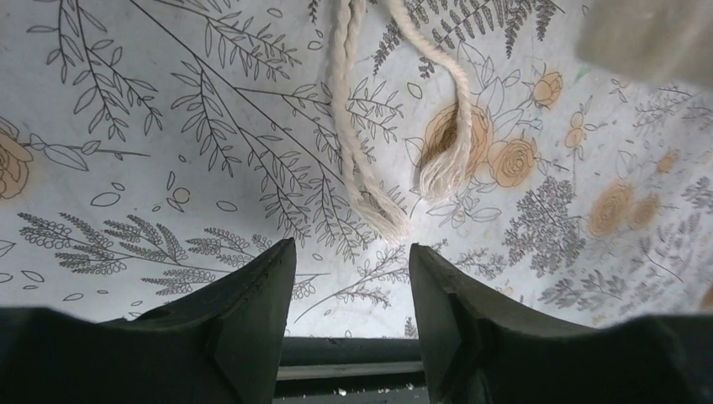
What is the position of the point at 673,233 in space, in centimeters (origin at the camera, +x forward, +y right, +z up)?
(29.1, 25.6, -2.3)

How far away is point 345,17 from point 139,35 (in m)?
0.07

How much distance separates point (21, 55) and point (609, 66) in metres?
0.25

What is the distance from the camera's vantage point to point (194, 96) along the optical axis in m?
0.12

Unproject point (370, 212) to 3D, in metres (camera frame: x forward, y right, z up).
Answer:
(0.166, 0.006, -0.003)

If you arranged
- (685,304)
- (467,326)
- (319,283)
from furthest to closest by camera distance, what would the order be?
(685,304), (319,283), (467,326)

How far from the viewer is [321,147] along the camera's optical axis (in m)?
0.14

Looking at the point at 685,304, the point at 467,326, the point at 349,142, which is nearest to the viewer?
the point at 467,326

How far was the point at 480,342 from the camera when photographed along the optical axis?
62 millimetres

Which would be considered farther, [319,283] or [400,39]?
[319,283]

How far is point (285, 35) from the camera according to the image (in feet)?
0.41

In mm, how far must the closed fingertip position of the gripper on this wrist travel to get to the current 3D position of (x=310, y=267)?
28

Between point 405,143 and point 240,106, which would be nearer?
point 240,106

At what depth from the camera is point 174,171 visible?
0.418 ft

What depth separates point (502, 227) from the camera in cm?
20.6

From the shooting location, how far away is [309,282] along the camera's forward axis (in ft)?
0.56

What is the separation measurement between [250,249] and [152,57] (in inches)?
3.06

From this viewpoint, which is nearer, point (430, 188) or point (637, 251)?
point (430, 188)

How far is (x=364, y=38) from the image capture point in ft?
0.44

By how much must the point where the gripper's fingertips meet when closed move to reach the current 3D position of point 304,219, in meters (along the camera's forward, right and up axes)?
(0.006, -0.021, 0.013)

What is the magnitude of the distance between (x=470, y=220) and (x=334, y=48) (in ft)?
0.37

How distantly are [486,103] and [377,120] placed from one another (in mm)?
57

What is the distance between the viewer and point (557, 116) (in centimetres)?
19.0

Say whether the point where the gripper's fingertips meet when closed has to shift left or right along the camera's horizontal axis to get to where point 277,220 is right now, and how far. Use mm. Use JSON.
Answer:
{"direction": "left", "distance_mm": 32}

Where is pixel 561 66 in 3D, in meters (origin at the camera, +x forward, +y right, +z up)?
(0.178, 0.101, 0.069)

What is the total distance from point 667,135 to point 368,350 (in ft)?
0.78

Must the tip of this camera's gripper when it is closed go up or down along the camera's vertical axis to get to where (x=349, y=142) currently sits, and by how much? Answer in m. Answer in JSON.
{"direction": "up", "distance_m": 0.044}
